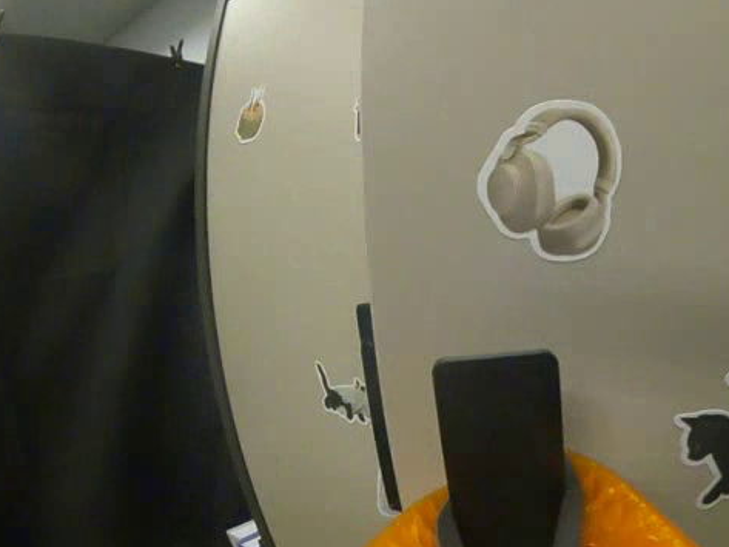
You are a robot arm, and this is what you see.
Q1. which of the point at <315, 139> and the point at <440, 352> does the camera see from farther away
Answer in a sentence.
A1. My answer is the point at <315, 139>.

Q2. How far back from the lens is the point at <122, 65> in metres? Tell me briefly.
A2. 1.149 m from the camera.

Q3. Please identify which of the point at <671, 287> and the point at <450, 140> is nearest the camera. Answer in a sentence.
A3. That's the point at <671, 287>.

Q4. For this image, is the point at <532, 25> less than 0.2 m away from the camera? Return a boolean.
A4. True

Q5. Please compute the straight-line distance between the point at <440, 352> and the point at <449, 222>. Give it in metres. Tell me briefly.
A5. Best guess: 0.046 m.

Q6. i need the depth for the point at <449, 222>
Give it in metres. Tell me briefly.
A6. Somewhere near 0.150 m.

